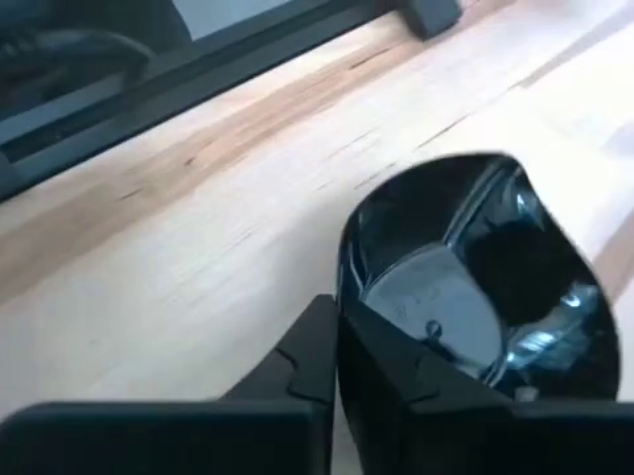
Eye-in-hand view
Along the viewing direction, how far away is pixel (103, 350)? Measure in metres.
That's 0.103m.

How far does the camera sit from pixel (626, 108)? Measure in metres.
0.205m or so.

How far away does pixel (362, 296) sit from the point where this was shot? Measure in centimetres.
I'd say 10.7cm.

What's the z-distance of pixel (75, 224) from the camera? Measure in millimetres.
It's about 111mm away.

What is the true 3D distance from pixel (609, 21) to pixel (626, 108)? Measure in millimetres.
Around 55mm, point to point.

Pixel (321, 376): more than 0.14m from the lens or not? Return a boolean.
false

